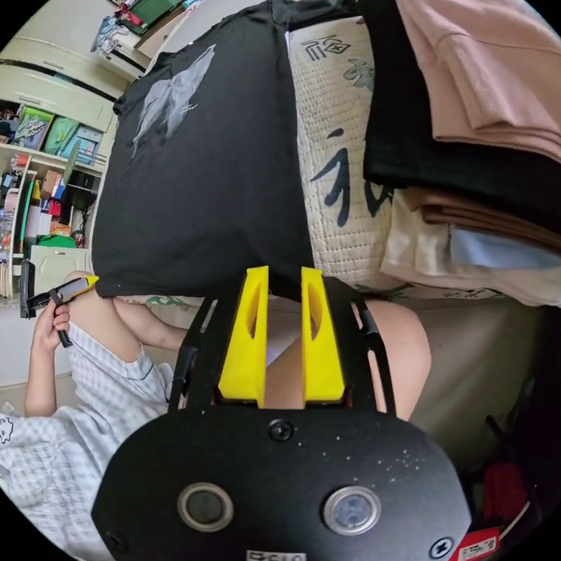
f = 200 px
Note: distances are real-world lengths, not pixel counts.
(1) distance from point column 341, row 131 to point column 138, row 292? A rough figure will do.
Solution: Estimated: 44 cm.
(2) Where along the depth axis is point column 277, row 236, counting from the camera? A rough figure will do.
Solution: Maybe 20 cm.
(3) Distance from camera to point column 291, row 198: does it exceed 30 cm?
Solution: No
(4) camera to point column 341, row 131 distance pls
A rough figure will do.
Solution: Roughly 17 cm from the viewpoint.
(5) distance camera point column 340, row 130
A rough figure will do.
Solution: That's 17 cm.
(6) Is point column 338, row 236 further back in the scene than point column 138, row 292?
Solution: No
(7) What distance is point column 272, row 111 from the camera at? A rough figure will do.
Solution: Close to 19 cm.
